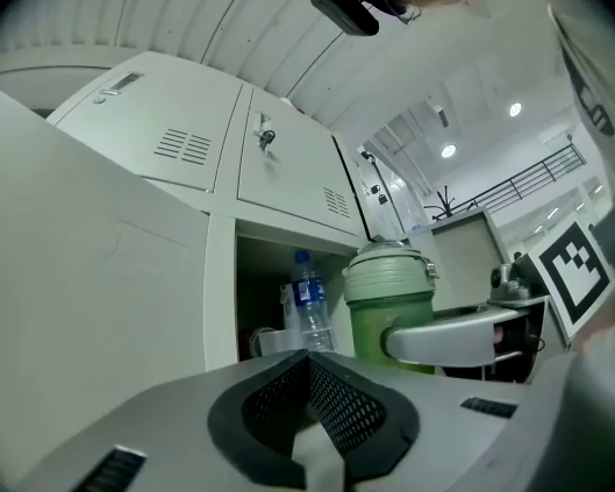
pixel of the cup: (x=392, y=302)
